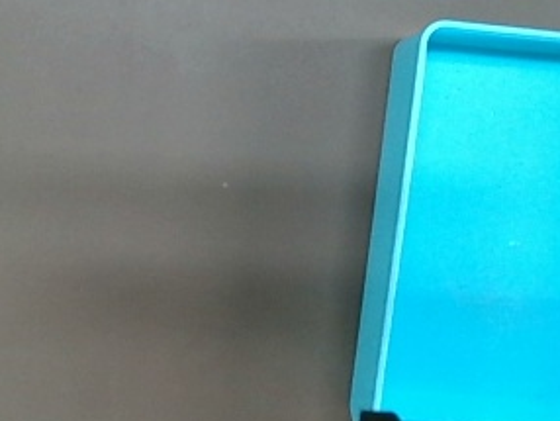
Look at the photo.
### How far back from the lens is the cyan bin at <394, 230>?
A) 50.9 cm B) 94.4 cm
A

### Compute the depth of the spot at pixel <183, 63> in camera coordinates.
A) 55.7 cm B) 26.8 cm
A

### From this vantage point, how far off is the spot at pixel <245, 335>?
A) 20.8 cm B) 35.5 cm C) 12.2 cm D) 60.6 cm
D

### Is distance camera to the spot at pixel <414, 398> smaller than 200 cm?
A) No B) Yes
B

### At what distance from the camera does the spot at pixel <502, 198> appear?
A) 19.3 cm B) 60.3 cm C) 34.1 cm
B

